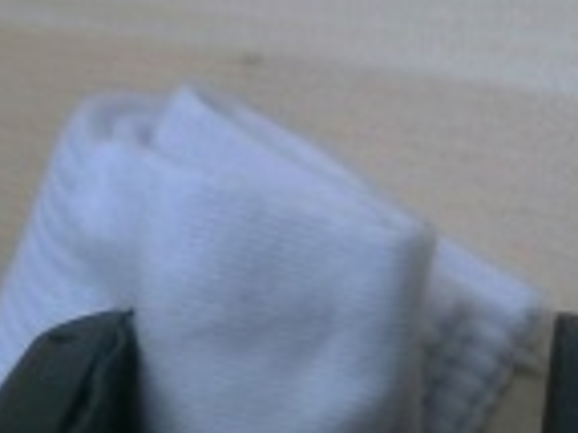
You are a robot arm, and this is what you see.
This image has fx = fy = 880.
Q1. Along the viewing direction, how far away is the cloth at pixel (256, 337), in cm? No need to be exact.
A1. approx. 8 centimetres

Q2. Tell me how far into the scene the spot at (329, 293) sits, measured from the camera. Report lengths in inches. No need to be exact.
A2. approx. 3 inches

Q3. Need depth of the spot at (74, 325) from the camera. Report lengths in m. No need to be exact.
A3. approx. 0.09 metres

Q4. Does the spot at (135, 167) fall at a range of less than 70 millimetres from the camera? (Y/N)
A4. N

